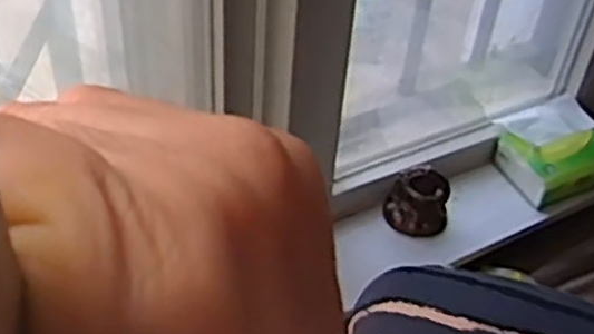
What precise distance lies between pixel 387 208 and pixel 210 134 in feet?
3.164

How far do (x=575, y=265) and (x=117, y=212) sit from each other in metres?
1.113

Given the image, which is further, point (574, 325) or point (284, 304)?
point (574, 325)

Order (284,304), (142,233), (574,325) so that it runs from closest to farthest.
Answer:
1. (142,233)
2. (284,304)
3. (574,325)

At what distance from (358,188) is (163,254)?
97.8cm

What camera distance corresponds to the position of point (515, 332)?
0.683 meters

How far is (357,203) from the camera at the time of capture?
106.2 cm

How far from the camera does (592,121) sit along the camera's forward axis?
110.9 cm

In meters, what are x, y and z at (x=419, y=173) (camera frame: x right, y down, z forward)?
(0.146, 0.007, 1.018)

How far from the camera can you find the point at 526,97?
1.188 metres

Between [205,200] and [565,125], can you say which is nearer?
[205,200]

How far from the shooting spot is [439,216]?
1040mm

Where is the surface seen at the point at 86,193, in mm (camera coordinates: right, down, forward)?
(-22, 3, 87)

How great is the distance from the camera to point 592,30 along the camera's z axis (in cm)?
116.8

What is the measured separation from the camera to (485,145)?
1110 millimetres

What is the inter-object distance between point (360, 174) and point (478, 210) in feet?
0.515

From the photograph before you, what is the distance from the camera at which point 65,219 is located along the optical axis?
84mm

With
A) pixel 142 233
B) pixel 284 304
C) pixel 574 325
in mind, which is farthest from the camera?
pixel 574 325

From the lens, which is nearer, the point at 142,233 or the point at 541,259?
the point at 142,233

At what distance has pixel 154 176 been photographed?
98 mm

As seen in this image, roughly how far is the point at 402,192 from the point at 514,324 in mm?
368

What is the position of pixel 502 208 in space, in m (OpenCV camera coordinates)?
(0.259, 0.053, 1.089)
